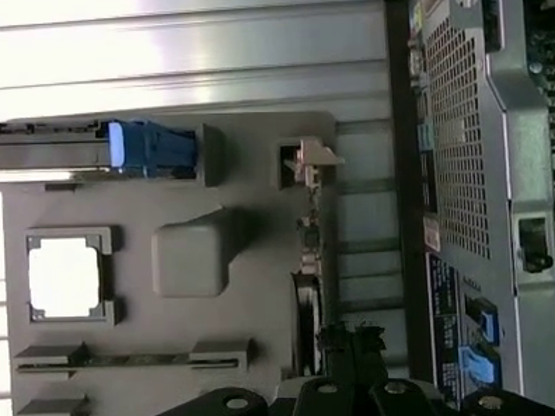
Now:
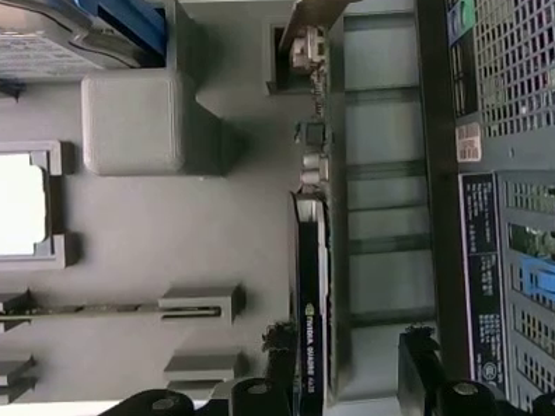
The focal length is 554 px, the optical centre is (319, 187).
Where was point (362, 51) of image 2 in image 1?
[350, 151]
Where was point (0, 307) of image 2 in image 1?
[65, 360]
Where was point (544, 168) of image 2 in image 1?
[474, 280]
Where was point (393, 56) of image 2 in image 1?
[375, 154]
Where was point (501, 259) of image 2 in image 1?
[459, 320]
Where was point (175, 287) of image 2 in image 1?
[201, 341]
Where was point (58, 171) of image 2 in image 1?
[108, 251]
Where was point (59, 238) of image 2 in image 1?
[109, 304]
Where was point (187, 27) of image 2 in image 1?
[211, 142]
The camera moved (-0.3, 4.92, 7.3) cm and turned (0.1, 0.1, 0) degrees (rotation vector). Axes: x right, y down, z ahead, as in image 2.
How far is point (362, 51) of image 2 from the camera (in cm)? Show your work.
Match in image 1: (350, 151)
Lens distortion: small
Without the rotation = (350, 151) rotated by (-0.1, -0.1, 0) degrees = (349, 152)
Parallax in y = 152 - 51 = 101 px
Pixels from centre = 152 - 187 = -35 px
Depth = (focal length · move down - pixels from centre · move ahead) / parallax = (554 · 4.92 - (-35) · 7.3) / 101 = (2725.68 - (-255.5)) / 101 = 2981.18 / 101 = 29.5 cm
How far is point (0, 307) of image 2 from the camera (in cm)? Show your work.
Match in image 1: (65, 360)
Lens distortion: small
Without the rotation = (65, 360) rotated by (-0.1, -0.1, 0) degrees = (64, 361)
Parallax in x = 64 - 0 = 64 px
Pixels from centre = 64 - 319 = -255 px
Depth = (focal length · move right - pixels from centre · move ahead) / parallax = (554 · (-0.3) - (-255) · 7.3) / 64 = (-166.2 - (-1861.5)) / 64 = 1695.3 / 64 = 26.5 cm
